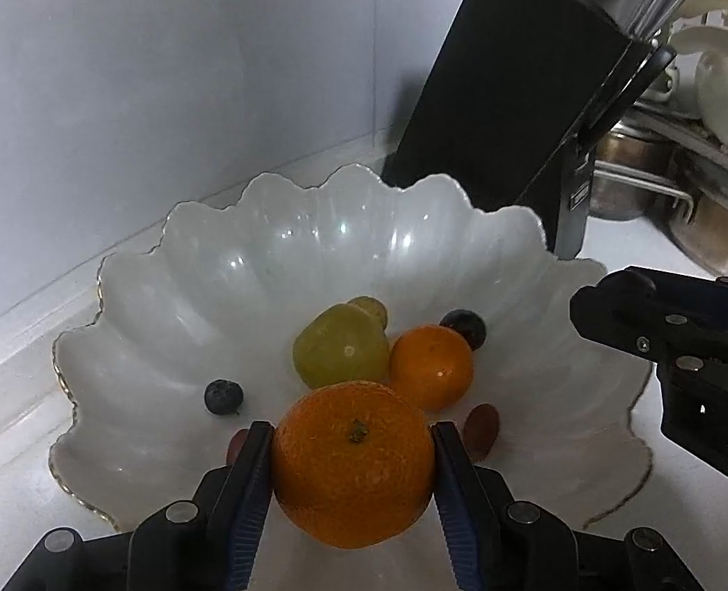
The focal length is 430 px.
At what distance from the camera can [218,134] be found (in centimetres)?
26.1

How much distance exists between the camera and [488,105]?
0.852 ft

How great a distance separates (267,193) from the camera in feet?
0.921

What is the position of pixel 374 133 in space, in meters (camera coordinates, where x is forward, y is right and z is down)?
(0.375, 0.010, -0.149)

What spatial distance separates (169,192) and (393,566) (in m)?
0.250

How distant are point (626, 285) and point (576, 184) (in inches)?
6.85

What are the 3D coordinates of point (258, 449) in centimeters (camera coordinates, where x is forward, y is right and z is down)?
(9.8, -2.6, 3.7)

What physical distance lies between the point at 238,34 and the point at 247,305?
178 millimetres

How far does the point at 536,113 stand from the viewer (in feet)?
0.783

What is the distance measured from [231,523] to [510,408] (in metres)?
0.180

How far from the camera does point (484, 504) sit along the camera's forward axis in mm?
75

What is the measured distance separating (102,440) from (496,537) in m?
0.163

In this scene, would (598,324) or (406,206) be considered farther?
(406,206)

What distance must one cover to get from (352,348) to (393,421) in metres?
0.102

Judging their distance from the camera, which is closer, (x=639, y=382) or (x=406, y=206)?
(x=639, y=382)

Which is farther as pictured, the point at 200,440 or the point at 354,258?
the point at 354,258

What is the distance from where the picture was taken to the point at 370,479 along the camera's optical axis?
0.295 ft

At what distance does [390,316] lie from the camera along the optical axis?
27.3 centimetres

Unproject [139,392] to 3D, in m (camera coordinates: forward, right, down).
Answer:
(0.194, -0.115, 0.049)

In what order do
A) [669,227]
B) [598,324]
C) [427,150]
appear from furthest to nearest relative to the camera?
[669,227]
[427,150]
[598,324]

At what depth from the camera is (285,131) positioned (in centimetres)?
30.3

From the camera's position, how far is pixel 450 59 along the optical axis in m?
0.260

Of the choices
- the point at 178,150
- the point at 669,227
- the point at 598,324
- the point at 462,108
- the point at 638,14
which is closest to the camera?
the point at 598,324
